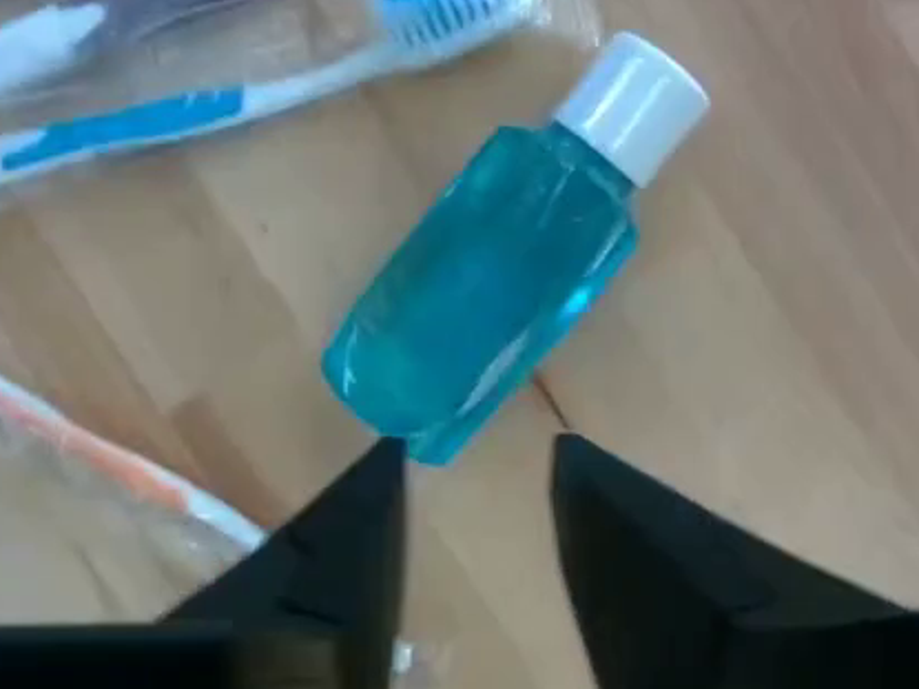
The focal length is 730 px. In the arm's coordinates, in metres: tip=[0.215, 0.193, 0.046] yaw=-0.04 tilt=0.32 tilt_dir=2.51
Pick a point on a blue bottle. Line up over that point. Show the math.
Blue bottle: at (492, 291)
Where the gripper would land: (537, 388)
Offset right in the image ~ -0.007 m
Offset up in the image ~ 0.025 m
Image right, in the arm's axes = (cos(yaw), sin(yaw)) = (cos(-0.04), sin(-0.04)) = (0.999, -0.040)
Image up, in the arm's axes = (-sin(yaw), cos(yaw)) = (0.040, 0.999)
Move = offset right * image right + offset up * image up = -0.007 * (0.999, -0.040) + 0.025 * (0.040, 0.999) = (-0.006, 0.025) m
Target = tip + move = (0.215, 0.193) + (-0.006, 0.025) = (0.209, 0.218) m
Length of the move = sqrt((-0.006)**2 + 0.025**2) = 0.026 m
Lined up before the move (within 0.02 m)? 0.026 >= 0.02, so no
